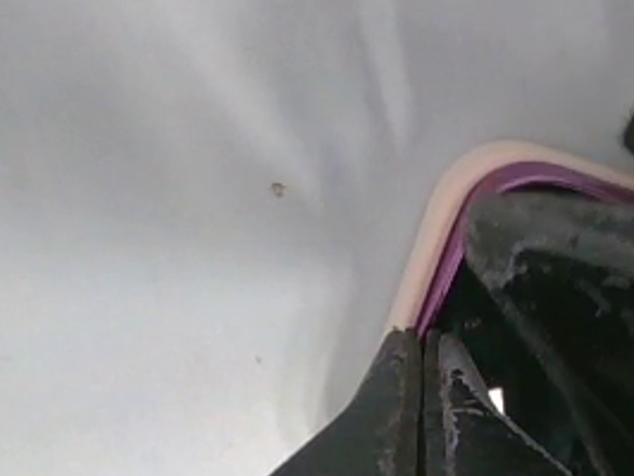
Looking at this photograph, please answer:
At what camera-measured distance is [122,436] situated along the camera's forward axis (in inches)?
6.44

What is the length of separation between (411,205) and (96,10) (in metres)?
0.058

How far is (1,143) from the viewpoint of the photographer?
5.81 inches

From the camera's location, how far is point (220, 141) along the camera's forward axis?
15.1cm

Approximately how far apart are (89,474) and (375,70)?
0.085 metres

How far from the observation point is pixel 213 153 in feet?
0.496

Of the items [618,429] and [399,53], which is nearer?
[618,429]

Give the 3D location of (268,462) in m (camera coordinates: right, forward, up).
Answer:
(-0.009, 0.168, -0.040)

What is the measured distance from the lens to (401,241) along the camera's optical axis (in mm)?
159

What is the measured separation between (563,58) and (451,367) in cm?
6.1

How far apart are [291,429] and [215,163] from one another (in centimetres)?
5.0

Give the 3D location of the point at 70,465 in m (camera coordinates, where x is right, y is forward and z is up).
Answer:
(-0.042, 0.164, -0.039)

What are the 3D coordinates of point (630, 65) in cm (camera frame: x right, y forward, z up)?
(5.4, 15.5, 3.0)

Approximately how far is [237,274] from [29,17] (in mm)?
50

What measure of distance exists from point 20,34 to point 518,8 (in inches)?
3.04

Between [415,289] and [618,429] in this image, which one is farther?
[415,289]

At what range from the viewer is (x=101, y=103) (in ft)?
0.483

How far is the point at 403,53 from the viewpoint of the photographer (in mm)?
150

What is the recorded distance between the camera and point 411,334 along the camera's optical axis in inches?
5.73

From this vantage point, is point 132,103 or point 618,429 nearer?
point 618,429

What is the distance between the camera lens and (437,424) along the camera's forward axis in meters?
0.103
